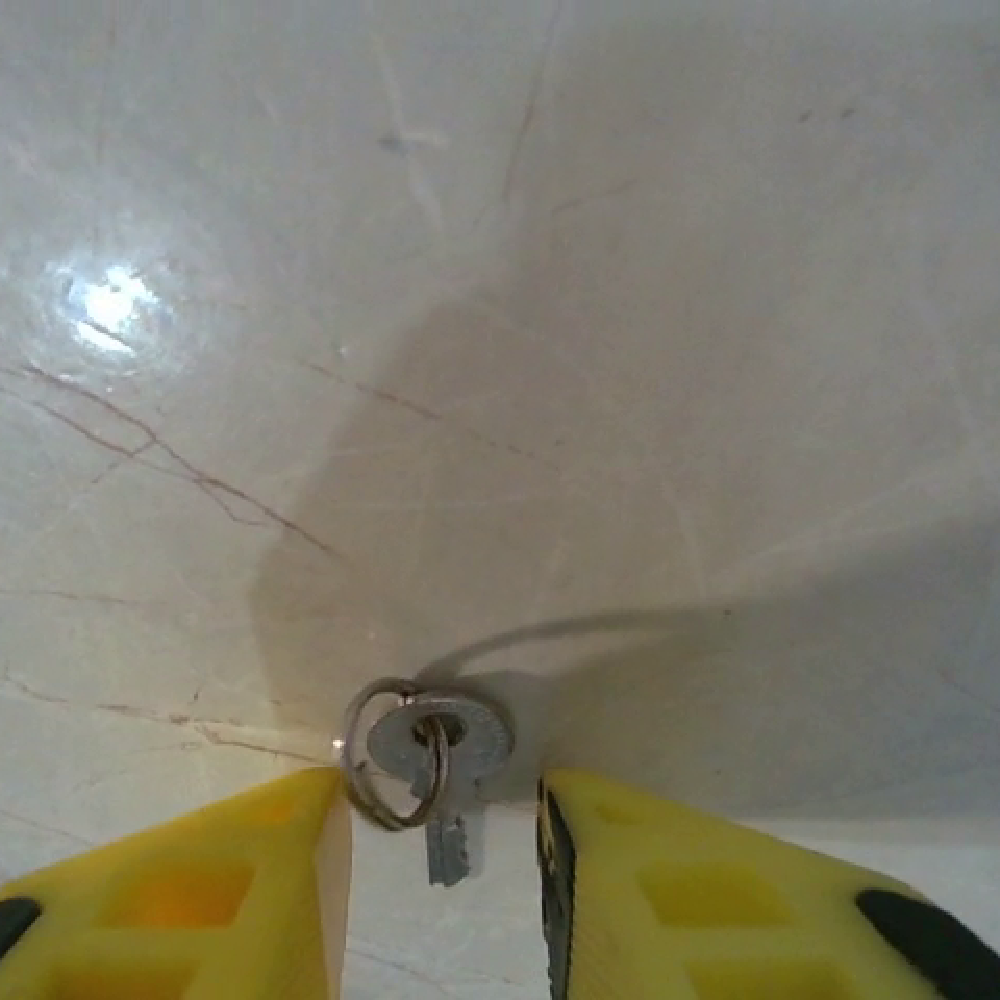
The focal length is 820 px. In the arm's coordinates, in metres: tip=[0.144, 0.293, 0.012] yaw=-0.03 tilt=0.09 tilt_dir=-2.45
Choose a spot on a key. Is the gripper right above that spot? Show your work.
Key: pixel (440, 755)
Where the gripper would land: (443, 799)
Gap right in the image ≈ 0.000 m
Gap up in the image ≈ 0.008 m
Image right, in the arm's axes = (cos(yaw), sin(yaw)) = (cos(-0.03), sin(-0.03)) = (1.000, -0.030)
Image up, in the arm's axes = (-sin(yaw), cos(yaw)) = (0.030, 1.000)
Move = gap right × image right + gap up × image up = 0.000 × (1.000, -0.030) + 0.008 × (0.030, 1.000) = (0.000, 0.008) m
New position = tip + move = (0.144, 0.293) + (0.000, 0.008) = (0.144, 0.301) m
Distance to move = √(0.000² + 0.008²) = 0.008 m
Lined up (within 0.02 m)? 0.008 < 0.02, so yes
